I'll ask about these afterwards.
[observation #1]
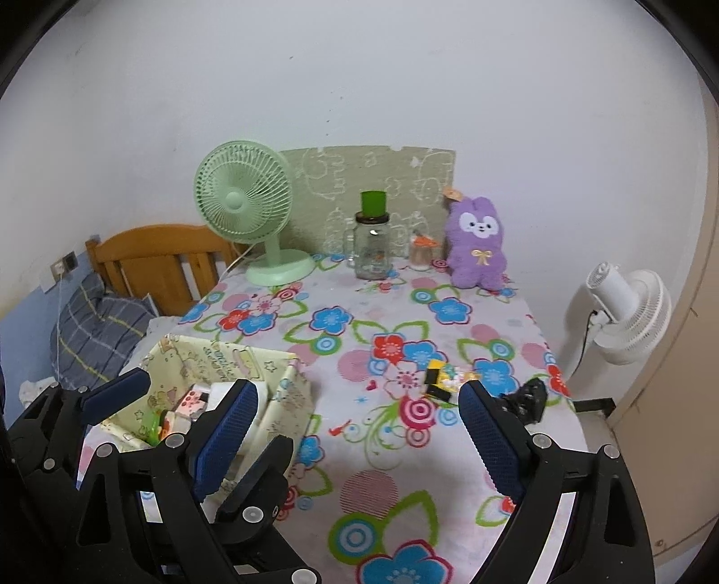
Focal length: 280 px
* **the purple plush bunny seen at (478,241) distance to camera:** 53 cm
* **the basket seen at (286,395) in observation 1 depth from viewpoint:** 24 cm
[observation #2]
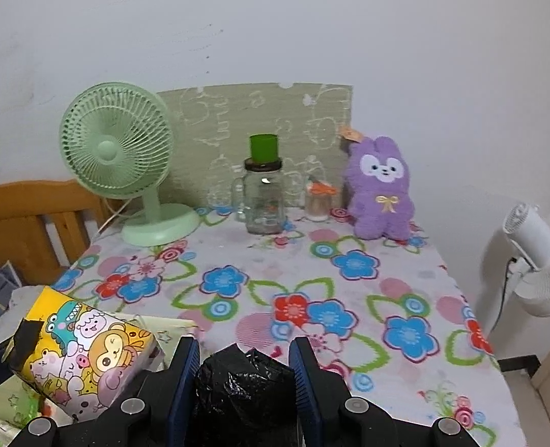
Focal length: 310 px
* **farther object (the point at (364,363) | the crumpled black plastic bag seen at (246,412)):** the point at (364,363)
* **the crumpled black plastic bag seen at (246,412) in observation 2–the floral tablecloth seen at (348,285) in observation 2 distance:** 40 cm
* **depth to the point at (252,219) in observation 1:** 48 cm
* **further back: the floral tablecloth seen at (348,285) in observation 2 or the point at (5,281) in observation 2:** the point at (5,281) in observation 2
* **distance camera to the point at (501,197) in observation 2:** 68 cm
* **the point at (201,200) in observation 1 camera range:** 47 cm
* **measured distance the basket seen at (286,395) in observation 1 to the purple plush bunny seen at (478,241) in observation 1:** 49 cm
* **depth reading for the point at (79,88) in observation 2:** 60 cm
